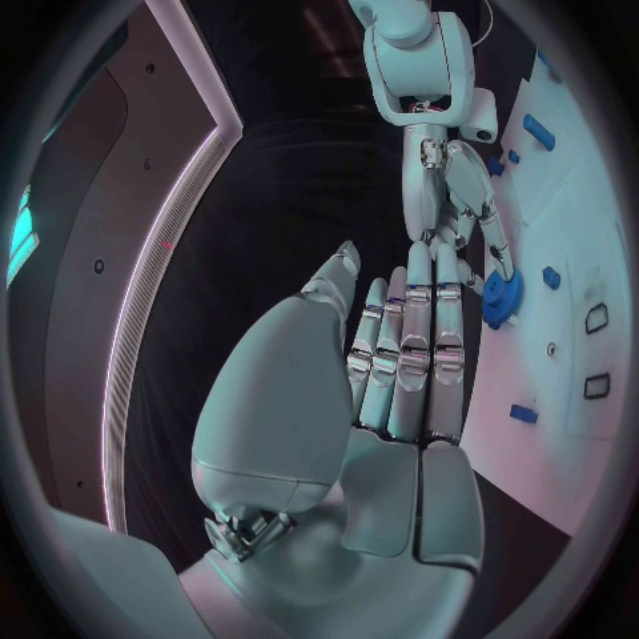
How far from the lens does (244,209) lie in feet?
2.903

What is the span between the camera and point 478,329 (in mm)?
213

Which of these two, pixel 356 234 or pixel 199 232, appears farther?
pixel 199 232

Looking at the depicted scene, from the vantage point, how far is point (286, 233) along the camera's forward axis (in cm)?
74.2

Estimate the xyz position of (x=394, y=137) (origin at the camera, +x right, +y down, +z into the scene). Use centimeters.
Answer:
(38.9, -79.3, 75.0)

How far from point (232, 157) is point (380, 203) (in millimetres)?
1318

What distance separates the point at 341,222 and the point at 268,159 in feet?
2.455

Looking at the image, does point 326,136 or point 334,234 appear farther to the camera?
point 326,136

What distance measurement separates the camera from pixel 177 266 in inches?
37.36

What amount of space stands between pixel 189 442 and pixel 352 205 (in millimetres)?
1088

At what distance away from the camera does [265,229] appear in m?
0.787

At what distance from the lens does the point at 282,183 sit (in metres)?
0.853

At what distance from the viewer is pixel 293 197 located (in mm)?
795

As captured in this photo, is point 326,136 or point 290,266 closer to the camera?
point 290,266

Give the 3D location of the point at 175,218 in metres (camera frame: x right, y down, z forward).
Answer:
(-1.080, -0.593, 0.988)

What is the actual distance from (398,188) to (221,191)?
3.729 ft

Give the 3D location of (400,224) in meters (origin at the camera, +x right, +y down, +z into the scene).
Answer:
(0.291, -0.290, 0.616)

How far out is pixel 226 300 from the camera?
29.19 inches

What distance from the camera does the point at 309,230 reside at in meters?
0.712

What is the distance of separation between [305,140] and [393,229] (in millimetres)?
797

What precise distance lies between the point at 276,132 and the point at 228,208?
65.9 centimetres
